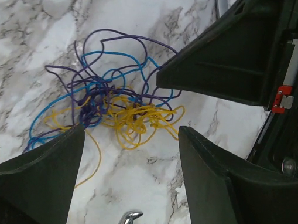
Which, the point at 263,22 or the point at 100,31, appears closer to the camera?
the point at 263,22

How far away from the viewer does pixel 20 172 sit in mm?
74

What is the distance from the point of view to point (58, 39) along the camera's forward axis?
237mm

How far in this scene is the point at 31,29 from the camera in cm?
22.7

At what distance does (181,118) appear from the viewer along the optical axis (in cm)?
29.3

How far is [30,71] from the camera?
0.224m

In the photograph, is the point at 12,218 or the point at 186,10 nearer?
the point at 12,218

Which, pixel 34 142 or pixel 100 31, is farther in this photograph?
pixel 100 31

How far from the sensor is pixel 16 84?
0.717 ft

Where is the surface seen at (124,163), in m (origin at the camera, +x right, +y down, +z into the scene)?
(-0.027, 0.058, 0.259)

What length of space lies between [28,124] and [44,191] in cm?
15.6

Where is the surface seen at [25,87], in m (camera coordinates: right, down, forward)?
(-0.122, -0.024, 0.222)

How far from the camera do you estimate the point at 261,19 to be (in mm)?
142

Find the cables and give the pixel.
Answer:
(113, 102)

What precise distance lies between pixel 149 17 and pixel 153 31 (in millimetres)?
18

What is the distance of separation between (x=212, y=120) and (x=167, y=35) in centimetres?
12.8

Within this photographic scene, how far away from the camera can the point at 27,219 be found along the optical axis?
0.075 meters

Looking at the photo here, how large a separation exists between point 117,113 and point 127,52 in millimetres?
74
